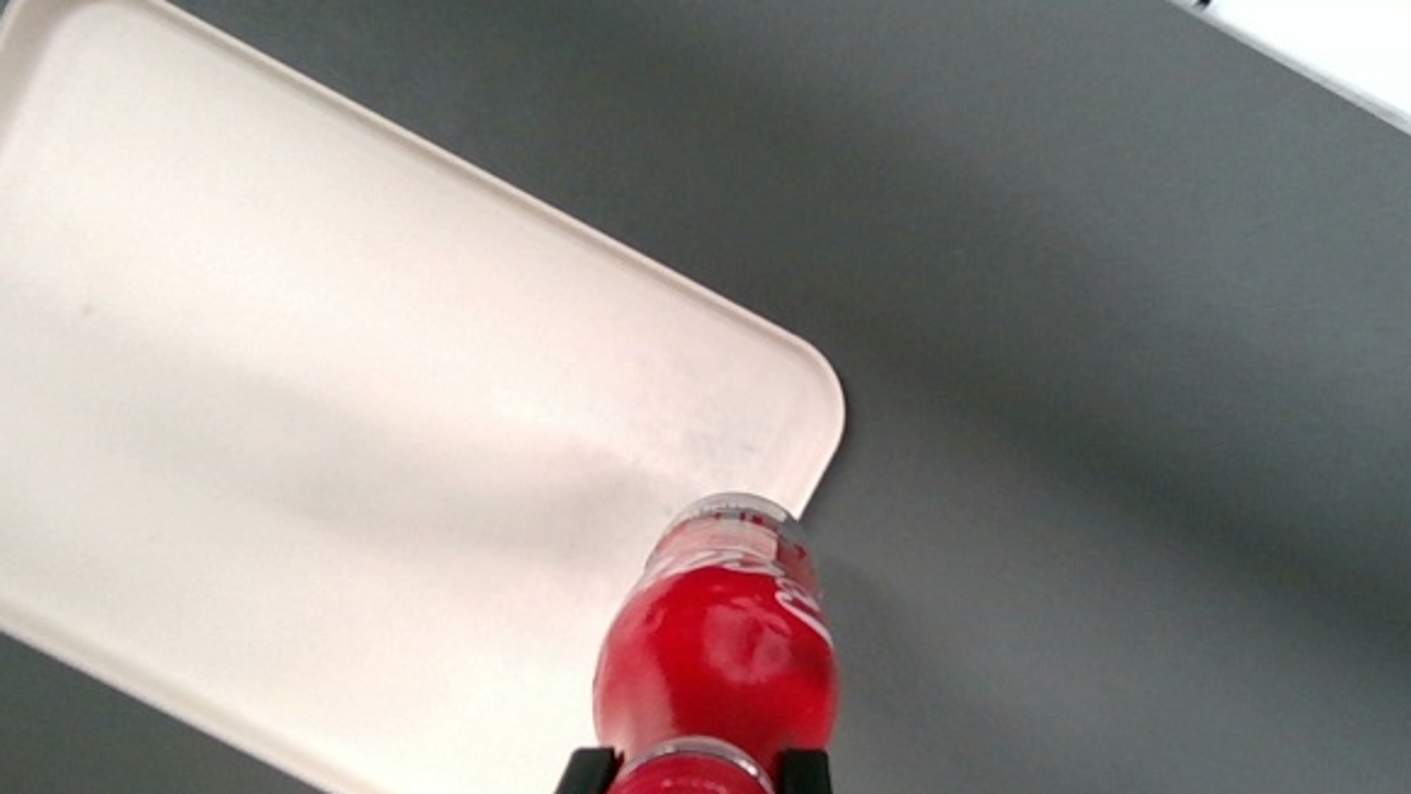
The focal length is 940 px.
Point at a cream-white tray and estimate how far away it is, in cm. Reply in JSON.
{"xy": [299, 409], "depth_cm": 40.0}
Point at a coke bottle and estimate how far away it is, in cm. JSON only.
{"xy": [715, 654], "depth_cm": 16.2}
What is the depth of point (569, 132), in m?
0.394
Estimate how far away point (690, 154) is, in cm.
39.6
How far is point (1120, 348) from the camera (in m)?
0.408
